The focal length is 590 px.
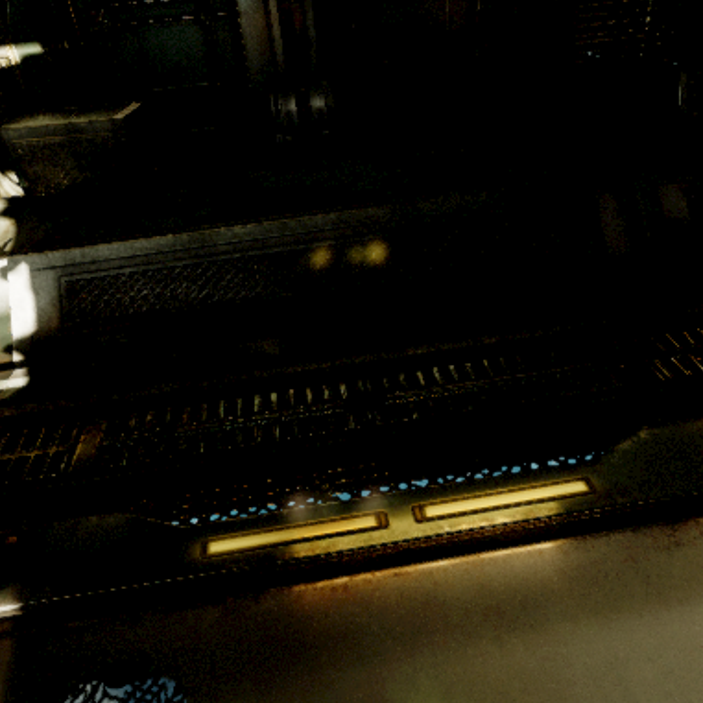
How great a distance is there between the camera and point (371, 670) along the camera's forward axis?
5.54 ft

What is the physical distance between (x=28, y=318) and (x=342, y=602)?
7.81 ft

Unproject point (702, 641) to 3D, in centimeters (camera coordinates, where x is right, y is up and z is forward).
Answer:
(100, -83, 169)

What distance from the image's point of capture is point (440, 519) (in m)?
2.06

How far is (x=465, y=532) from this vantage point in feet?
6.58

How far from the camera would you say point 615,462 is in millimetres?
2210

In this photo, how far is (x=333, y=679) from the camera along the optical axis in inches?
65.9

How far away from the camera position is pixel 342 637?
1.78 meters

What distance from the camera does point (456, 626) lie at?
1778 millimetres

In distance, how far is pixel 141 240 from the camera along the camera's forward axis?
3.30 meters

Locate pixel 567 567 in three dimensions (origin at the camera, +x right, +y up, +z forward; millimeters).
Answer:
(699, -705, 1914)

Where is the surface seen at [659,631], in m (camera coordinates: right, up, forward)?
(0.90, -0.82, 1.72)

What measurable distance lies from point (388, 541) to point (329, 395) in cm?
86

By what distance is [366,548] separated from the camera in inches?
78.0
